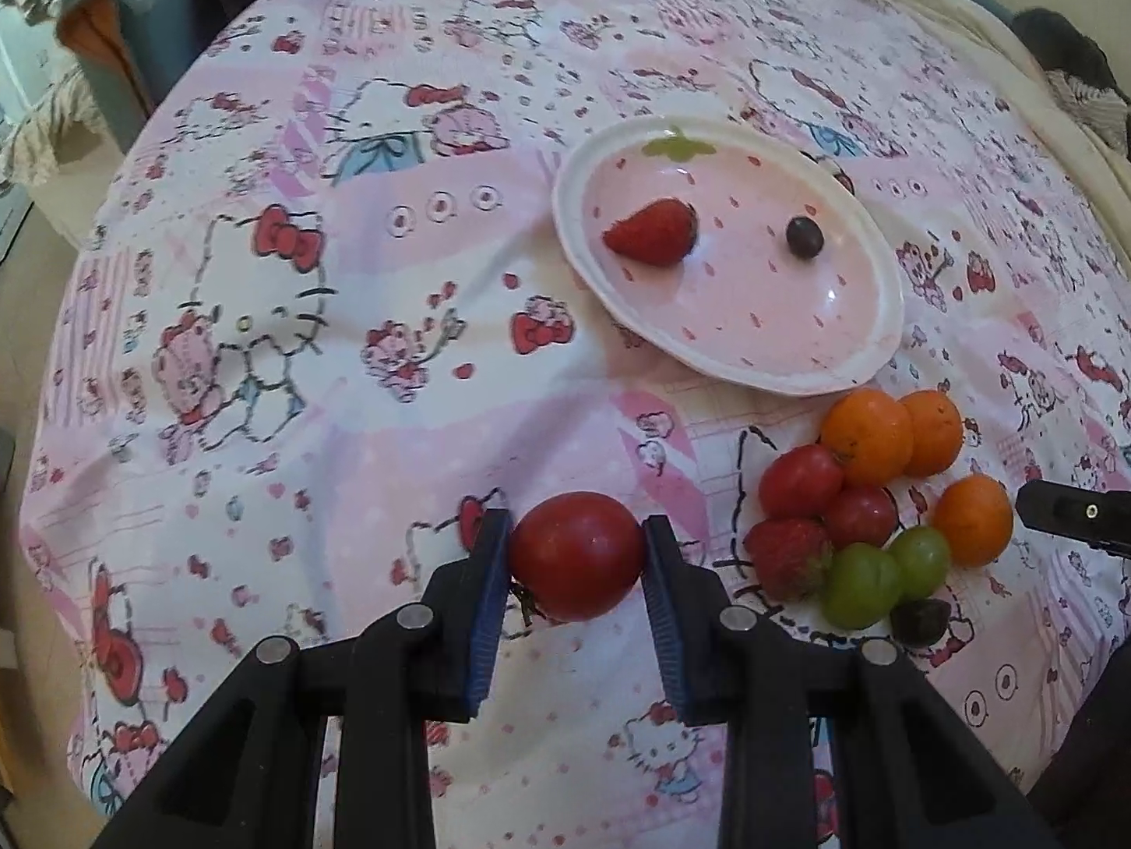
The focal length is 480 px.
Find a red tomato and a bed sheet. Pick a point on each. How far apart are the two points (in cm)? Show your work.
Red tomato: pixel (577, 550), depth ≈ 10.5 cm
Bed sheet: pixel (330, 339), depth ≈ 19.6 cm
Gap in the image plane ≈ 12.8 cm
Depth gap = 19.6 - 10.5 = 9.1 cm
Total distance = √(gap in the image plane² + depth gap²) = √(12.8² + 9.1²) = 15.7 cm
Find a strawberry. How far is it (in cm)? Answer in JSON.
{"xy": [659, 234], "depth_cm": 21.8}
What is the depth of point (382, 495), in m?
0.16
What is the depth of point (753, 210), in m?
0.27
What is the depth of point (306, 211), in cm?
20.3
